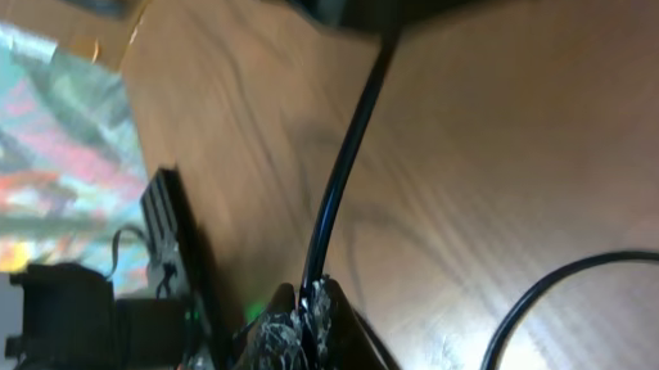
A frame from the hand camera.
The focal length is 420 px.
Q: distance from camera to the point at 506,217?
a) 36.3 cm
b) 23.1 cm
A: b
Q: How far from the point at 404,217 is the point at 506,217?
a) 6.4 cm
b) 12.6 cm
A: a
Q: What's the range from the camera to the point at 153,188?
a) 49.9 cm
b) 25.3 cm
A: a
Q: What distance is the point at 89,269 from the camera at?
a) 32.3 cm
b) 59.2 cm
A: a
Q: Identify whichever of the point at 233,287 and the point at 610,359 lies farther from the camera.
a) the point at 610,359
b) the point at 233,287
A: b
